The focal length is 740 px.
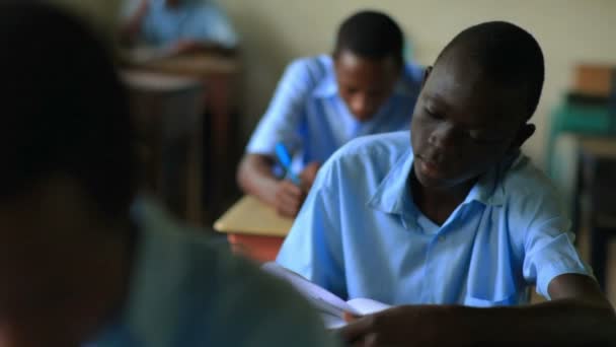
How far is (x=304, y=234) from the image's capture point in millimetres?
1216

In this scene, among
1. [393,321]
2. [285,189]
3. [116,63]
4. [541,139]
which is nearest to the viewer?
[116,63]

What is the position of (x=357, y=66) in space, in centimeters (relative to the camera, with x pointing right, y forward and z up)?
(14, 204, 29)

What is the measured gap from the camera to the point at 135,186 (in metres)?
0.46

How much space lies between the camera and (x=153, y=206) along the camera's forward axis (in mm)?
530

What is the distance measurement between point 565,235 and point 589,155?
166 cm

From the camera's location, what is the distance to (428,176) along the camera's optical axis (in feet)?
3.71

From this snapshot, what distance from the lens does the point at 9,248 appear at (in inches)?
16.5

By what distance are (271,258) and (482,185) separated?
0.59 m

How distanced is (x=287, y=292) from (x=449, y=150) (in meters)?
0.60

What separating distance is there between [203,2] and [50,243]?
4.50 meters

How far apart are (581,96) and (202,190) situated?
2.16 metres

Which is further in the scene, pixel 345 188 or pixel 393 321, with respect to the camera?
pixel 345 188

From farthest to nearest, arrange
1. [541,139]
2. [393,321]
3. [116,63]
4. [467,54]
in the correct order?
[541,139] > [467,54] > [393,321] > [116,63]

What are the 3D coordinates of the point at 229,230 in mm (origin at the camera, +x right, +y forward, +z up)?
(-177, 1661, -129)

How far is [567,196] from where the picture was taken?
4.04 metres

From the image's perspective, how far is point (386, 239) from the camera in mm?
1195

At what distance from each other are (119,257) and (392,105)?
5.78 ft

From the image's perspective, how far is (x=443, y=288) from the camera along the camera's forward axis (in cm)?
117

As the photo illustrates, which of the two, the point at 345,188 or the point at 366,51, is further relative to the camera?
the point at 366,51

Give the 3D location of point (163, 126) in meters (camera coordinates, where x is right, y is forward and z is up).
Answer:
(-0.66, 3.37, 0.22)

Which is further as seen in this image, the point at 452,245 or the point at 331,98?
the point at 331,98

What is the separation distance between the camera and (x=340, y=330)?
849 millimetres
